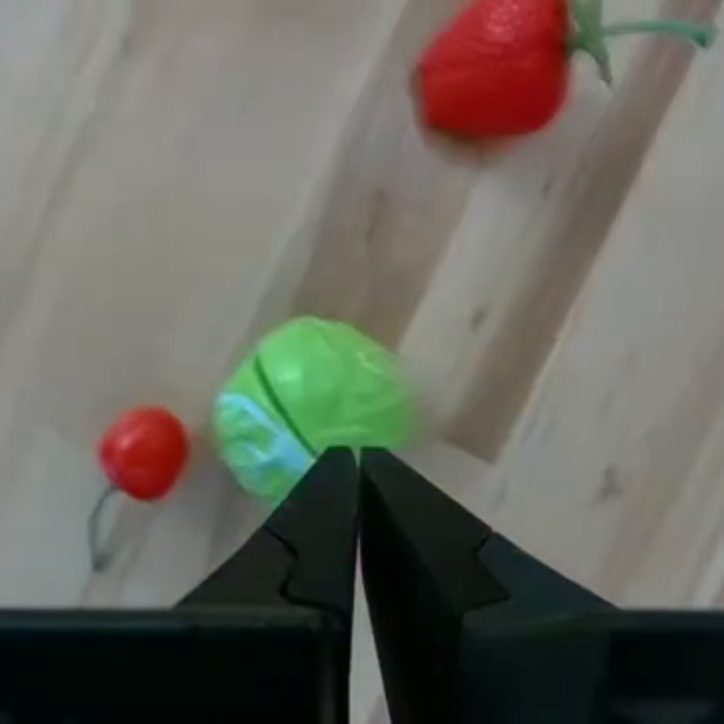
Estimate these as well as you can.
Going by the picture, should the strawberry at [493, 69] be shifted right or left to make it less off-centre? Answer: left
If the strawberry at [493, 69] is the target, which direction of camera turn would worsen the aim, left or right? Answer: left
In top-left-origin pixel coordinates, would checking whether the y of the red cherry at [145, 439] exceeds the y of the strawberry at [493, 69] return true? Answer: yes
